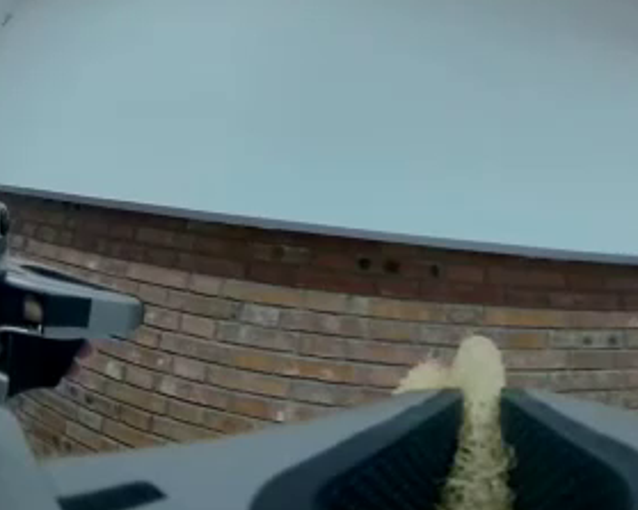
The spot at x=282, y=447 is at a depth of 7.9 cm.
Measured point to point, the yellow sponge near x=474, y=506 and the spot at x=618, y=451 are 5.6 cm apart.
Between the yellow sponge near x=474, y=506 and the spot at x=474, y=40, the nearer to the camera turns out to be the yellow sponge near x=474, y=506.
Relative to the camera, the spot at x=353, y=81 sits at a depth of 95.6 cm.
The depth of the spot at x=346, y=49 is 99.3 cm.
The range offset of the spot at x=600, y=284 beyond the spot at x=618, y=451 is 70.8 cm.
From where the picture was taken, the spot at x=474, y=307 is about 85.1 cm away.
The segment joining the spot at x=600, y=284 and the spot at x=346, y=49 has a length of 106.4 cm.
